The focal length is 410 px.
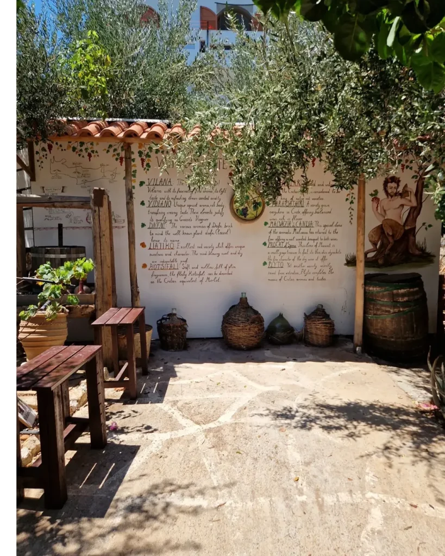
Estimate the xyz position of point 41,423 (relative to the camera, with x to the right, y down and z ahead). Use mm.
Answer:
(-1128, 906, 2539)

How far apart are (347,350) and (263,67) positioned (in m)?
3.97

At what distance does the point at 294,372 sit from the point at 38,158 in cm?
482

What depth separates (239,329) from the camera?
232 inches

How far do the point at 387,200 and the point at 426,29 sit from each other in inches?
217

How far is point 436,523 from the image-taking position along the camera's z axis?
2.48 meters

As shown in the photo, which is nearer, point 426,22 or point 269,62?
point 426,22

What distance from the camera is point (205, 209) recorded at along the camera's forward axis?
20.7 feet

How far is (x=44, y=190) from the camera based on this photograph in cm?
616

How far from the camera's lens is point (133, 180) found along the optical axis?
6.16m

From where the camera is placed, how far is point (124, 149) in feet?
18.1

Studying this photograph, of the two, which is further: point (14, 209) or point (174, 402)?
point (174, 402)

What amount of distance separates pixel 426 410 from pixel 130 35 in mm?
8691

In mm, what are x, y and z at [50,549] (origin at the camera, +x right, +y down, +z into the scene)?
(-961, 1523, 2281)

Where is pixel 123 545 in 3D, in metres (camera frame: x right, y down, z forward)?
(-0.56, 1.52, 2.31)

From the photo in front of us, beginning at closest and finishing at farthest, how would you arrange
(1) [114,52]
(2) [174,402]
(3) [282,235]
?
1. (2) [174,402]
2. (3) [282,235]
3. (1) [114,52]

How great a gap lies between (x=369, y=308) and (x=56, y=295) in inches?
166

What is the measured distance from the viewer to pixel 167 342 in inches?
235

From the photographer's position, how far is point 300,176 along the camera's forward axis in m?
5.92

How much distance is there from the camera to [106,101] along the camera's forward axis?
721cm

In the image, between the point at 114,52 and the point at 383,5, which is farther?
the point at 114,52

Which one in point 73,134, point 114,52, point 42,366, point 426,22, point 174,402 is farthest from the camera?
point 114,52

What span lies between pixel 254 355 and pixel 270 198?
7.45ft
